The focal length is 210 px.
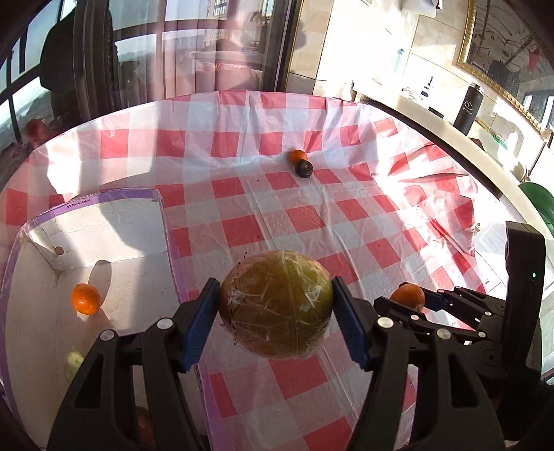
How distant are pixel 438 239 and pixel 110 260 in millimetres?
662

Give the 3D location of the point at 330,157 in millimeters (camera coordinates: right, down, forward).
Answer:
(141, -183, 516)

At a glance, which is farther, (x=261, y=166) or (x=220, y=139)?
(x=261, y=166)

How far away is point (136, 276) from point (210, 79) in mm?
589

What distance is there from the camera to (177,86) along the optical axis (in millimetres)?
491

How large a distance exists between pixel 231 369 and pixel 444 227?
1.750 feet

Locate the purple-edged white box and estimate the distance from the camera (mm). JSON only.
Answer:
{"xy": [103, 222], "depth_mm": 209}

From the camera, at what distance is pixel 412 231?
1.334 ft

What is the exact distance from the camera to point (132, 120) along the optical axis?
0.895ft

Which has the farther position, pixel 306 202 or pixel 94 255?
pixel 306 202

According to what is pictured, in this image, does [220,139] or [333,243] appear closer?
[333,243]

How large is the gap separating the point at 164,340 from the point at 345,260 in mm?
307

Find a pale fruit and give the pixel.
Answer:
[73,361]

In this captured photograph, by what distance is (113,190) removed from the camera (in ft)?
0.629

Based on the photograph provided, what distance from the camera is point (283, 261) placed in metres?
0.104

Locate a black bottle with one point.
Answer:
(467, 107)

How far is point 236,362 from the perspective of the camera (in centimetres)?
20.9

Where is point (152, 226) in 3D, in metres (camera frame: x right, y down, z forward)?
(-0.157, -0.003, 0.240)

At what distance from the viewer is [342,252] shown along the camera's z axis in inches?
13.33

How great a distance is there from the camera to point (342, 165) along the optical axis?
0.522m

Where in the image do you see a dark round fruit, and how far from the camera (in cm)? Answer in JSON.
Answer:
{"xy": [304, 169], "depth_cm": 44.5}
